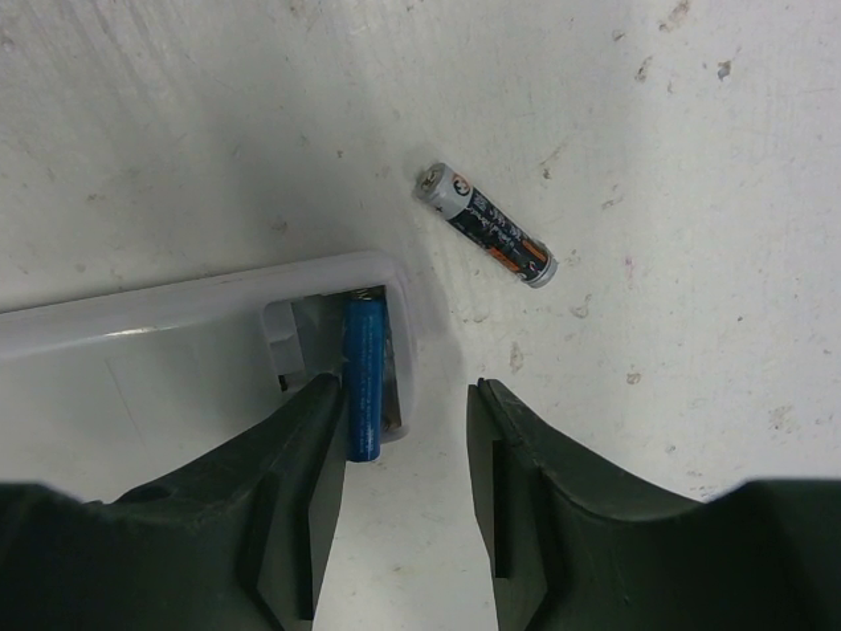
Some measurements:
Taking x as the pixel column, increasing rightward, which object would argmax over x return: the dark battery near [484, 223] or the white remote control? The dark battery.
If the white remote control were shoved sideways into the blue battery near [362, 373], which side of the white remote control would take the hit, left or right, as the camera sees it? Right.
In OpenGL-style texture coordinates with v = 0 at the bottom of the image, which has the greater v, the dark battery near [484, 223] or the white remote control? The dark battery.
